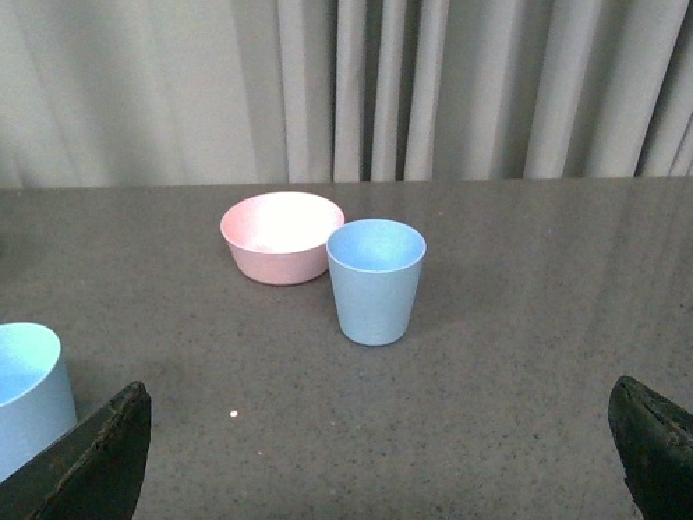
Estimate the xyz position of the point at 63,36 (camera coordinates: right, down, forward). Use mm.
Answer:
(-323, -255, 625)

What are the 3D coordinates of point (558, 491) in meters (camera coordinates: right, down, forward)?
(0.130, 0.143, 0.341)

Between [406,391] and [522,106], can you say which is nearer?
[406,391]

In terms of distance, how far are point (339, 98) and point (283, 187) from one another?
0.446 ft

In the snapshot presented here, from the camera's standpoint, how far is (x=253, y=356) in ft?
1.457

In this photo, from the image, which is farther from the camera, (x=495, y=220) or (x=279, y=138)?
(x=279, y=138)

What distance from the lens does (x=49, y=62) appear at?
634mm

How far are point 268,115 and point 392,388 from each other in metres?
0.395

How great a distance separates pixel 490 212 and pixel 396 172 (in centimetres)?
14.4

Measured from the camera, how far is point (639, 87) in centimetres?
65.6

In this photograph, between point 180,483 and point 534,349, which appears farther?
point 534,349

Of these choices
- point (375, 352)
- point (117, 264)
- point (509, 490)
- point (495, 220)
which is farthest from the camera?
point (495, 220)

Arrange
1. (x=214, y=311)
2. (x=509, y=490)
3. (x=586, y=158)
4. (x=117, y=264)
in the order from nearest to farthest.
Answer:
(x=509, y=490) < (x=214, y=311) < (x=117, y=264) < (x=586, y=158)

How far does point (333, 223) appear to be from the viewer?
0.564 meters

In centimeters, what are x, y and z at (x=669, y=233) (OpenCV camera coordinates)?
(35.4, -2.9, 61.4)

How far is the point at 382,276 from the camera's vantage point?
1.338 ft

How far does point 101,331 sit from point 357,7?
0.414 m

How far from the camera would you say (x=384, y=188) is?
2.336 feet

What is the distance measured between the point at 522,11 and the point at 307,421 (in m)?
0.505

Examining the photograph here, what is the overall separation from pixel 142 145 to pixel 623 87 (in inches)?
23.44

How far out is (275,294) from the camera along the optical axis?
516mm

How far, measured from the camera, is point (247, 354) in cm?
44.6

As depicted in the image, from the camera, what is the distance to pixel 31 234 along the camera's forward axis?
0.616 meters
